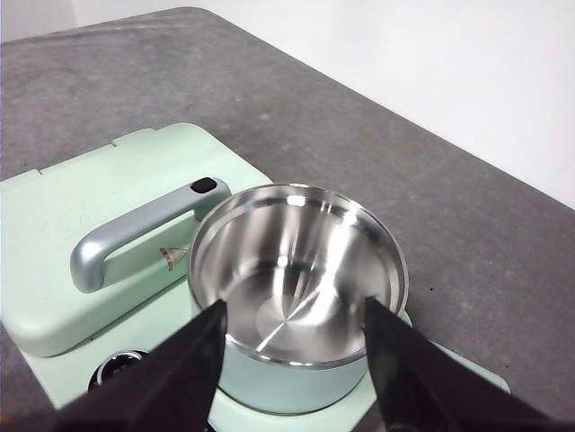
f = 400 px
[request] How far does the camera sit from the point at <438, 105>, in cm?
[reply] Roughly 66.7 centimeters.
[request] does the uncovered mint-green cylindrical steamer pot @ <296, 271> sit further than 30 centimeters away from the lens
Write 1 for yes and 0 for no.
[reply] 1
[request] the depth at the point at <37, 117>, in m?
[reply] Roughly 0.581 meters.
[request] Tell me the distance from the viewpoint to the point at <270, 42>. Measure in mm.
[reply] Roughly 854 millimeters.
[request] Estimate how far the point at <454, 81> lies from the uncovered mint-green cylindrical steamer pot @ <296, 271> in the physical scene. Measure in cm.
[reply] Roughly 44.6 centimeters.
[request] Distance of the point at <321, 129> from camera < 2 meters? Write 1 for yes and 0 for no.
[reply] 1
